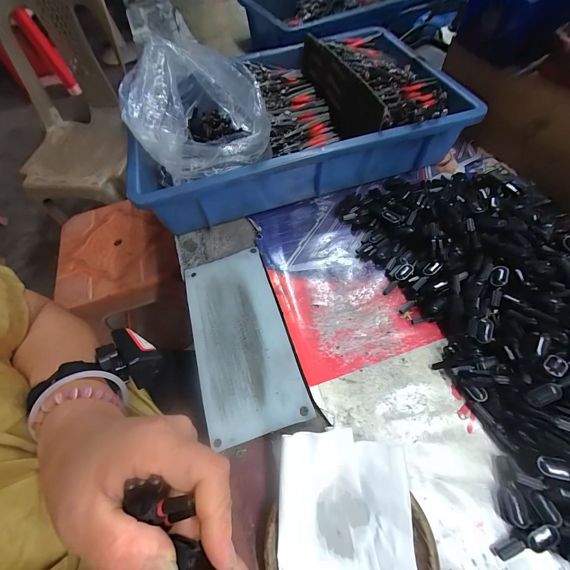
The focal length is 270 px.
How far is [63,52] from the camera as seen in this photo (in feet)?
3.163

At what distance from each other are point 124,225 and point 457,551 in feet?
2.521

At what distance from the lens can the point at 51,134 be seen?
1031mm

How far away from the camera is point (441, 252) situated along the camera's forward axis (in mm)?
286

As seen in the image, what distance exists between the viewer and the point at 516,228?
0.887 feet

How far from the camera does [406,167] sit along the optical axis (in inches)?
14.87

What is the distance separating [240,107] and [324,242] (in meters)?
0.212

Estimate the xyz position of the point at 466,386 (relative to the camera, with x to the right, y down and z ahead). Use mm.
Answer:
(163, 91, 240)

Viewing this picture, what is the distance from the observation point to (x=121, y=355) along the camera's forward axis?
24.6 cm

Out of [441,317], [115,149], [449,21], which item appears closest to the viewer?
[441,317]

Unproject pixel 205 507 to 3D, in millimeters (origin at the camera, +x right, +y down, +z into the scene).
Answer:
(-39, 109, 131)

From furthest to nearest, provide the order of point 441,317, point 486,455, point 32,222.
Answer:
point 32,222 → point 441,317 → point 486,455

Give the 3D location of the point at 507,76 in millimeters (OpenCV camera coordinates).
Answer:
(272, -254, 327)

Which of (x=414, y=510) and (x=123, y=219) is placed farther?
(x=123, y=219)

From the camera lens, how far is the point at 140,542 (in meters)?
0.128

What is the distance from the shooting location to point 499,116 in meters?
0.365

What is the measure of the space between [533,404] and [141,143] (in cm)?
44.9

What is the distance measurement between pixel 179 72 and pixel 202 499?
515mm

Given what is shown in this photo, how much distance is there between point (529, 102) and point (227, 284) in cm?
43.0

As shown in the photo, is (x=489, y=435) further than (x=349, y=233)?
No

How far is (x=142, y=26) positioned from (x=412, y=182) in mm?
980

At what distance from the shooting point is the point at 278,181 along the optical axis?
1.069ft

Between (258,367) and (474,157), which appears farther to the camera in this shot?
(474,157)
